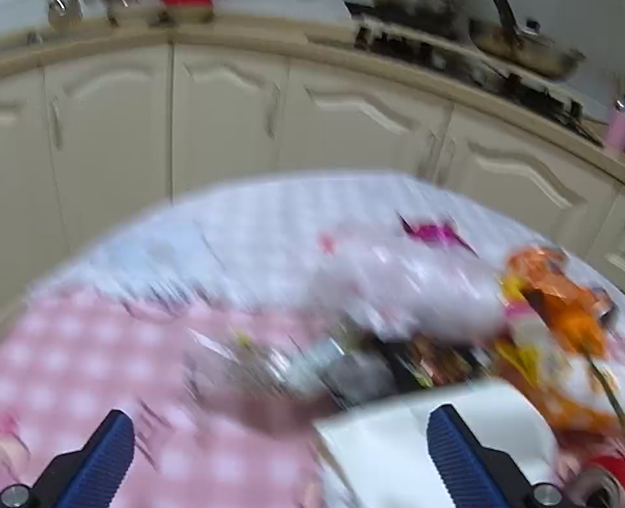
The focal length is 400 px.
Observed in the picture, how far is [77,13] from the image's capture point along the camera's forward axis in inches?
44.91

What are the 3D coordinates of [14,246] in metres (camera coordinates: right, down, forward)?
(-0.760, -0.045, 0.818)

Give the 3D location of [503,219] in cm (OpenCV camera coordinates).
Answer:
(21.5, -4.4, 41.2)

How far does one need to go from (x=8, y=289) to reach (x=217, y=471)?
3.409 ft

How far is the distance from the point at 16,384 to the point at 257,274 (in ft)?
0.529

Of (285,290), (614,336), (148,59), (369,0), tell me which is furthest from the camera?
(369,0)

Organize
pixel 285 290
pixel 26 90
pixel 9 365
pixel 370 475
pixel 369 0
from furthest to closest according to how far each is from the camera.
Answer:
pixel 369 0, pixel 26 90, pixel 285 290, pixel 9 365, pixel 370 475

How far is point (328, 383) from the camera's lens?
17.9 centimetres

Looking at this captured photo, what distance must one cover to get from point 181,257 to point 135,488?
0.516ft

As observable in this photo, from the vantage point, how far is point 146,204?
1238mm

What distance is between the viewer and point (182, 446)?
0.498ft

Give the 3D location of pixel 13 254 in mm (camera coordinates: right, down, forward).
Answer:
(-768, -25, 823)

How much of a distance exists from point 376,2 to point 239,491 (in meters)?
1.192

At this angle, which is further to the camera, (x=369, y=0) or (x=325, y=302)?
(x=369, y=0)

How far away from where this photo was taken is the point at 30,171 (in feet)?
2.593

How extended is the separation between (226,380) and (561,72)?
1083 mm

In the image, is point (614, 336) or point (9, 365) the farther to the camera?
point (614, 336)

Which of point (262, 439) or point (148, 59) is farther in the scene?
point (148, 59)

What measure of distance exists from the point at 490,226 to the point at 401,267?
0.234 meters

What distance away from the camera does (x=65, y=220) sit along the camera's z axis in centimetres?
95.5

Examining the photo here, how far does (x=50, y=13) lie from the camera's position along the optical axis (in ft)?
3.430

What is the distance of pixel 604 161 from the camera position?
2.150ft

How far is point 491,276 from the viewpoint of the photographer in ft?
0.687
